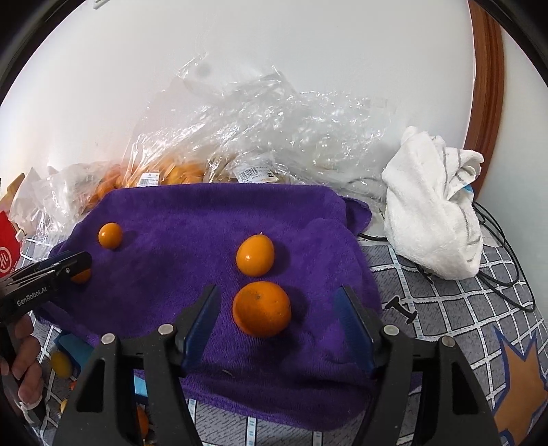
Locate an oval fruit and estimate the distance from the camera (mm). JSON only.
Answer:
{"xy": [254, 255], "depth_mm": 169}

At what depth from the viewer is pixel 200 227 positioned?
231 millimetres

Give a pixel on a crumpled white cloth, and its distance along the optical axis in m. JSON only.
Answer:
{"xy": [435, 212], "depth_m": 0.154}

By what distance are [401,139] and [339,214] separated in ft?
0.88

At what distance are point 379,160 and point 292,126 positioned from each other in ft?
0.47

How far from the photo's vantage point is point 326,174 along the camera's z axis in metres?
0.29

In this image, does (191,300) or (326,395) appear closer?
(326,395)

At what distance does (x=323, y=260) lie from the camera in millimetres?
172

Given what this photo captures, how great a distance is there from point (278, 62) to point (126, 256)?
14.11 inches

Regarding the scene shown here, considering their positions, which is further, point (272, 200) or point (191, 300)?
point (272, 200)

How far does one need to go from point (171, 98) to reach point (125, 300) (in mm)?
307

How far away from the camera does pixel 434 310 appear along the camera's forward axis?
145 millimetres

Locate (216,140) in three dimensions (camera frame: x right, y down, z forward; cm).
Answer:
(-9.7, -14.8, 30.3)

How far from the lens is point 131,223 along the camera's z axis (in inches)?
9.40

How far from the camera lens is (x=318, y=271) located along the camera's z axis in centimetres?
17.0

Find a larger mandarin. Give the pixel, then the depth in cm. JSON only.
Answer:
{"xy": [261, 308], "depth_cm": 13.0}

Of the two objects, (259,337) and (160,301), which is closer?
(259,337)

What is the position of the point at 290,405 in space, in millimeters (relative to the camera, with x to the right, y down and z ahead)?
(7, 88, 82)

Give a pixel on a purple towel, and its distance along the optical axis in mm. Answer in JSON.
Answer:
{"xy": [192, 220], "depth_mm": 241}

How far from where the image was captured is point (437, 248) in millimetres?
150

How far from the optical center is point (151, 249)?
0.679 ft
